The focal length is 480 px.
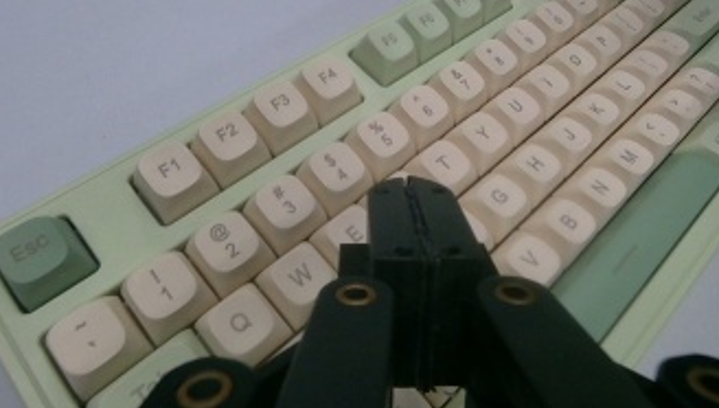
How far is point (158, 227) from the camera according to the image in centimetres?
13.1

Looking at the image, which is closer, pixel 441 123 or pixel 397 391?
pixel 397 391

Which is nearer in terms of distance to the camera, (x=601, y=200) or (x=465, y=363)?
(x=465, y=363)

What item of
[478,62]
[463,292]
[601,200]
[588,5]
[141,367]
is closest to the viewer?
[463,292]

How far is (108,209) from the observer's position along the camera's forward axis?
0.13m

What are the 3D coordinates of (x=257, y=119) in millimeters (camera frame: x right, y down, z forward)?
(-31, -26, 143)

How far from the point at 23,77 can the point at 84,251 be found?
0.11m

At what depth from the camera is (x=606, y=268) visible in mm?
137

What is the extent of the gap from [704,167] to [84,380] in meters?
0.19

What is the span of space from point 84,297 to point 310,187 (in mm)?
65

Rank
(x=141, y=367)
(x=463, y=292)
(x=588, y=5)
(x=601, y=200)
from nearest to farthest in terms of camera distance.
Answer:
(x=463, y=292), (x=141, y=367), (x=601, y=200), (x=588, y=5)

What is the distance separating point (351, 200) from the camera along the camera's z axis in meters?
0.14

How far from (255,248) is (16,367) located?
6.1 cm

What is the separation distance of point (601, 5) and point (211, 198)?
17.8 centimetres

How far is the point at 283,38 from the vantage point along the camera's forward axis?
21.6 centimetres

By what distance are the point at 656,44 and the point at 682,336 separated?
11.4 cm

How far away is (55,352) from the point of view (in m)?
0.11

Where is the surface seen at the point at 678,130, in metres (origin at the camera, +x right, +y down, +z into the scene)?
(0.112, -0.026, 0.167)

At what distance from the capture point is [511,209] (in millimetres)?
143

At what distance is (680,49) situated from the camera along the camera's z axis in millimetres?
189

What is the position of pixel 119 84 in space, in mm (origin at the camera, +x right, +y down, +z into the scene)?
(-99, -49, 194)

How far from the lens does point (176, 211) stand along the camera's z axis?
0.431 feet

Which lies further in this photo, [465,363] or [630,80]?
[630,80]
